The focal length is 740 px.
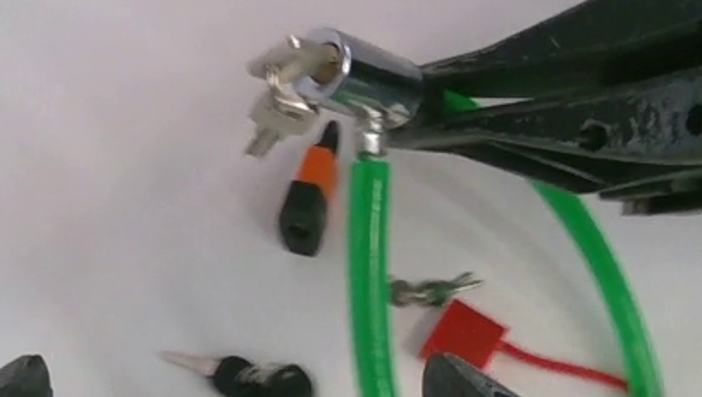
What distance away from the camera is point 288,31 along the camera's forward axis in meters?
0.485

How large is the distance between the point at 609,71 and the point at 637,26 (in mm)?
18

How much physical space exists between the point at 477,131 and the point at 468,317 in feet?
0.487

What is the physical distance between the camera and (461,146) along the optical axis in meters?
0.274

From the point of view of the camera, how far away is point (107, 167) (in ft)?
1.430

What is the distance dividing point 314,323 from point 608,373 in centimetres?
14.5

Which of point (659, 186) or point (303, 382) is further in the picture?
point (303, 382)

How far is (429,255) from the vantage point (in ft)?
1.319

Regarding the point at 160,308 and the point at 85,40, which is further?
the point at 85,40

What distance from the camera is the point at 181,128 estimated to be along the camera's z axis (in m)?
0.448

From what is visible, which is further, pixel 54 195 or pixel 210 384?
pixel 54 195

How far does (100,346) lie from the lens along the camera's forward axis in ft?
1.239

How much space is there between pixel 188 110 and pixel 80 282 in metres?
0.127

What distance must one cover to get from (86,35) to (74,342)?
220 millimetres

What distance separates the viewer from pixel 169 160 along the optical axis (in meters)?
0.437

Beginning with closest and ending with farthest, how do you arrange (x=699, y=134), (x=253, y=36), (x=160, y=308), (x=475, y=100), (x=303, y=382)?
(x=699, y=134)
(x=475, y=100)
(x=303, y=382)
(x=160, y=308)
(x=253, y=36)

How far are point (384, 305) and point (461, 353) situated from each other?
155 mm

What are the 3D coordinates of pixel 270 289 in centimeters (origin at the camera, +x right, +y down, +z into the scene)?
(-4.4, 4.9, 39.3)

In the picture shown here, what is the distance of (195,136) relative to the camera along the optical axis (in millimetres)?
445

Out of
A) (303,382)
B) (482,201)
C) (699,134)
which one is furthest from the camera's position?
(482,201)

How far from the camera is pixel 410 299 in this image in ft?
1.272

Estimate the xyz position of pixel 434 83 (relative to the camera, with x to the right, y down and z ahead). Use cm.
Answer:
(2.6, -3.7, 25.6)

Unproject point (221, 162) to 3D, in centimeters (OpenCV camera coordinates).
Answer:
(-7.8, -2.1, 43.5)
